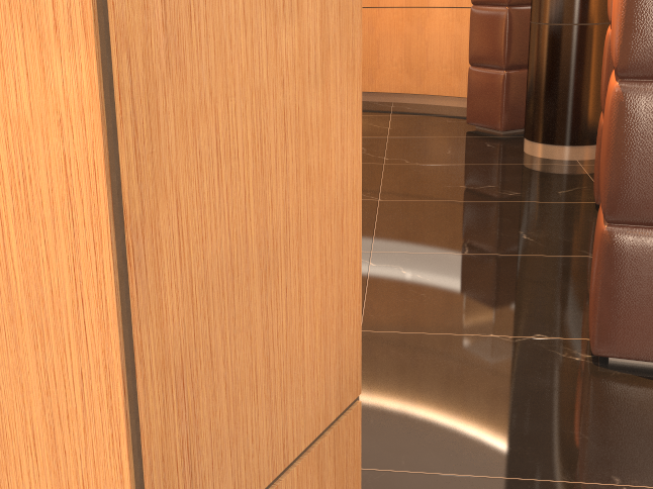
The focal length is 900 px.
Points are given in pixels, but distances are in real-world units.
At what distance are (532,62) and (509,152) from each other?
675 millimetres

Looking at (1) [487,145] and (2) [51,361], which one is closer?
(2) [51,361]

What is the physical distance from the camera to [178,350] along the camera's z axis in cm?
69

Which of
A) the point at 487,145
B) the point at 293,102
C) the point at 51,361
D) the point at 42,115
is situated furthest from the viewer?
the point at 487,145

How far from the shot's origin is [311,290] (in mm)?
893

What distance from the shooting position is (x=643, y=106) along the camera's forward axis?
2.97 m

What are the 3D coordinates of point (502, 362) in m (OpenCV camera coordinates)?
(0.63, 0.42, 3.31)

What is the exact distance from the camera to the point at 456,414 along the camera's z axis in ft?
9.62

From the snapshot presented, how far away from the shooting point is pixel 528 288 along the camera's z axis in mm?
4021

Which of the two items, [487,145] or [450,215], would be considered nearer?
[450,215]

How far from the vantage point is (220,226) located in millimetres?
726

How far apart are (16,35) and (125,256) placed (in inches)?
6.7

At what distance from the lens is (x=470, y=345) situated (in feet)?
11.3

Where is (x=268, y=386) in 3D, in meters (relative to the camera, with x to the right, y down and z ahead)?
(-0.05, 0.13, 0.84)

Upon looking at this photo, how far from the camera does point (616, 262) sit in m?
3.14

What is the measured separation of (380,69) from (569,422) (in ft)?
21.3

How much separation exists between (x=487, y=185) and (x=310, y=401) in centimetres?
500

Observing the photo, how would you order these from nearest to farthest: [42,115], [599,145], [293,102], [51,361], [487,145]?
[42,115] → [51,361] → [293,102] → [599,145] → [487,145]

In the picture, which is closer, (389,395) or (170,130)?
(170,130)

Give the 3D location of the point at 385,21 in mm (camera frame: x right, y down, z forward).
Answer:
(575, -2180, 8802)

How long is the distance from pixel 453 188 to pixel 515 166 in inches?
30.6

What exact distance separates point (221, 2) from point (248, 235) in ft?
0.65

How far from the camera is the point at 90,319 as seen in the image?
0.65 metres
